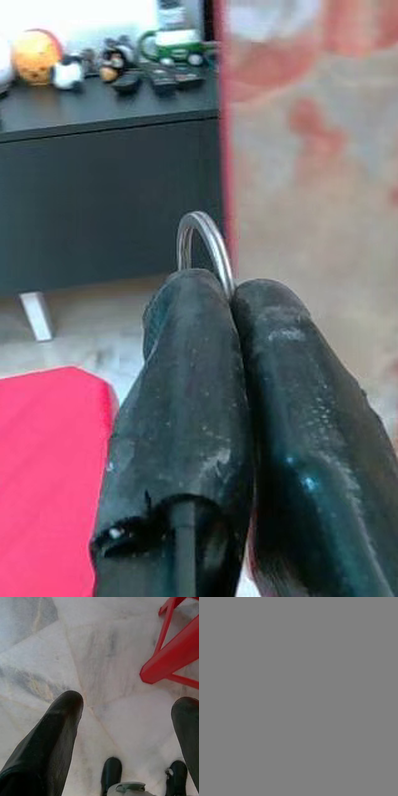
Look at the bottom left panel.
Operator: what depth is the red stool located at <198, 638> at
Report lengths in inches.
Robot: 13.6 inches
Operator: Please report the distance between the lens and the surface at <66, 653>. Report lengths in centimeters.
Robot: 67.7 centimeters
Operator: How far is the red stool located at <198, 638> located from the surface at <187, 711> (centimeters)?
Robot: 34.0 centimeters
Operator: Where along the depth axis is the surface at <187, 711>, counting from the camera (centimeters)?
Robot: 8.1 centimeters
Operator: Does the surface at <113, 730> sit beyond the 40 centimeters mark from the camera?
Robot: yep
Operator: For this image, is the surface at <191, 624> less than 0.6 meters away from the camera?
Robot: yep
